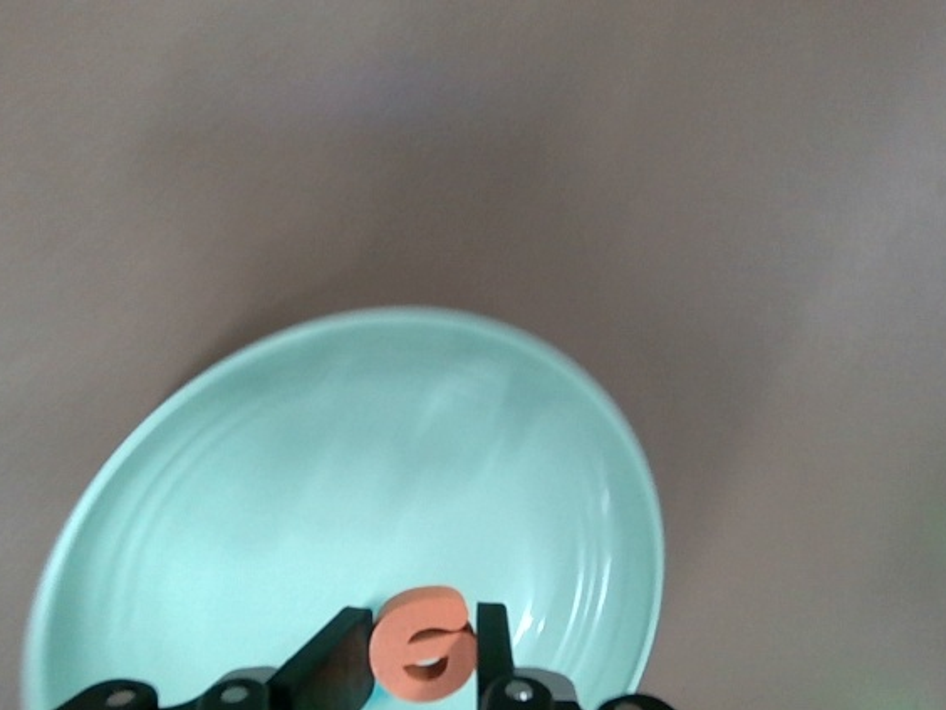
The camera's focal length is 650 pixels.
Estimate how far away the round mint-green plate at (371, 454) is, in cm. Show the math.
Real size ≈ 18.0 cm
Edges: (70, 518), (655, 505)
Size in pixels = √((655 − 70)² + (518 − 505)²) = 585 px
Distance from the camera = focal length × real size ÷ size in pixels = 650 × 18.0 ÷ 585 = 20.0 cm
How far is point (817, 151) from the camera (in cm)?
26.2
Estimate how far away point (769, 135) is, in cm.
25.2
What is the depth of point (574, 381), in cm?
21.1
